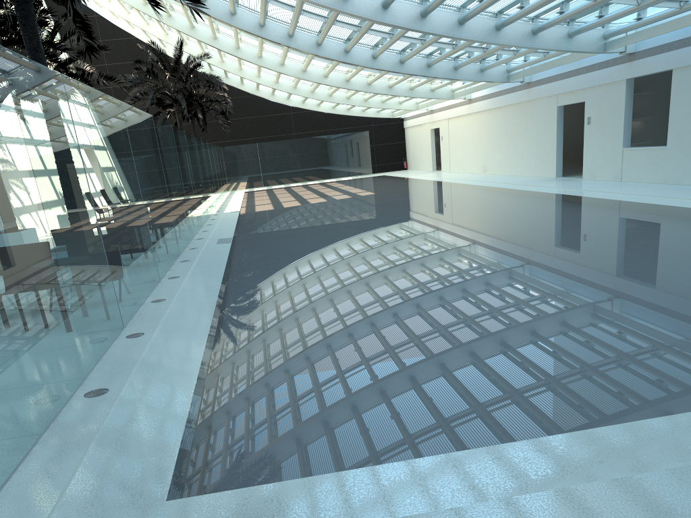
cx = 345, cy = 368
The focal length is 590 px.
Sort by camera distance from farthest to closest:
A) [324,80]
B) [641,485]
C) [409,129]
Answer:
1. [409,129]
2. [324,80]
3. [641,485]

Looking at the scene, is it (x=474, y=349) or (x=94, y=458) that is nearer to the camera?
(x=94, y=458)

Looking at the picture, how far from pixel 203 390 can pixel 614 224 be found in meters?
8.39

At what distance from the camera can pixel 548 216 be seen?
39.0ft

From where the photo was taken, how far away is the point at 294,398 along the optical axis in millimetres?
4365

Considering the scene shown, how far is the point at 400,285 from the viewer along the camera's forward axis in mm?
7499

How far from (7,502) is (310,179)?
36519mm

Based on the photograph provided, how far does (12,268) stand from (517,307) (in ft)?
14.7

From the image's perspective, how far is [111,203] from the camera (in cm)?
701

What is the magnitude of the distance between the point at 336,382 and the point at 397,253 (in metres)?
5.58

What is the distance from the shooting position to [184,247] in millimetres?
12808

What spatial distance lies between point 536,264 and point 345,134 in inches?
1264

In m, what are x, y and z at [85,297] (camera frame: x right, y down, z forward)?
(-2.44, -0.66, 5.52)

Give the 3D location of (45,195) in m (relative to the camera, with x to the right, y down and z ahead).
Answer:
(-2.49, -1.44, 4.89)

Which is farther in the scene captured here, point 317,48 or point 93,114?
point 317,48

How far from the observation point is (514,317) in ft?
18.7

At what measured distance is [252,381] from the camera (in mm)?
4810

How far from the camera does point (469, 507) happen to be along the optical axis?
9.11 feet

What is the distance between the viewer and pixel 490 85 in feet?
72.9

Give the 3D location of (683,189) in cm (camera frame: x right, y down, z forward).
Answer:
(771, -409, 1340)

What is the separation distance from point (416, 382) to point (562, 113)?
60.7ft

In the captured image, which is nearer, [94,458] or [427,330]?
[94,458]

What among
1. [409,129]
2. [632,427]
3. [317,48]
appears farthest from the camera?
[409,129]
